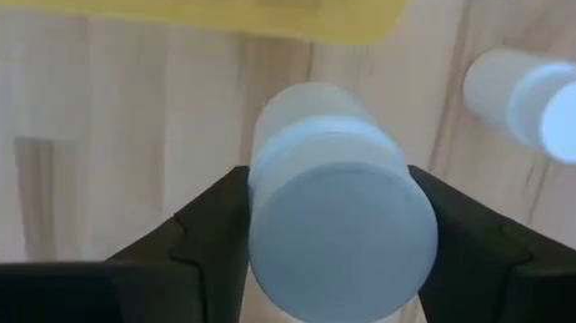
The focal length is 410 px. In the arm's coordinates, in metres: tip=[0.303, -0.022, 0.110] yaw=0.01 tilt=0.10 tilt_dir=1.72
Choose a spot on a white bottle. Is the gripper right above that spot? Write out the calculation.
White bottle: at (335, 203)
Where the gripper would land: (326, 182)
Gap right in the picture: about -0.001 m
Gap up in the picture: about 0.010 m, ignoring height (the point only appears below the landing spot because of the viewpoint)
Picture right, in the arm's axes = (cos(yaw), sin(yaw)) = (cos(0.01), sin(0.01)) = (1.000, 0.010)
Picture up, in the arm's axes = (-sin(yaw), cos(yaw)) = (-0.010, 1.000)
Move = gap right * picture right + gap up * picture up = -0.001 * (1.000, 0.010) + 0.010 * (-0.010, 1.000) = (-0.001, 0.010) m
Goal = tip + move = (0.303, -0.022) + (-0.001, 0.010) = (0.302, -0.012) m
Length of the move = sqrt((-0.001)^2 + 0.010^2) = 0.010 m
Lined up (within 0.02 m)? 0.010 < 0.02, so yes
